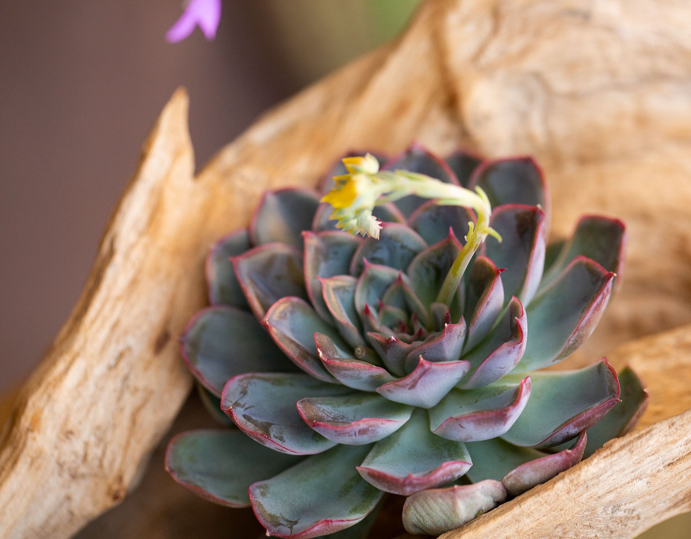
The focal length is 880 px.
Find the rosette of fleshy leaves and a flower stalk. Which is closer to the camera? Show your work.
Rosette of fleshy leaves: pixel (401, 357), depth ≈ 19.3 cm
Flower stalk: pixel (396, 188), depth ≈ 15.8 cm
Depths: 15.8 < 19.3
Answer: flower stalk
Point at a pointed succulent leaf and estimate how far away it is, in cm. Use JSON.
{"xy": [222, 464], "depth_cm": 20.7}
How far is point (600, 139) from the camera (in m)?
0.25
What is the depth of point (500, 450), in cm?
19.4
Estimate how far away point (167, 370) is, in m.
0.22
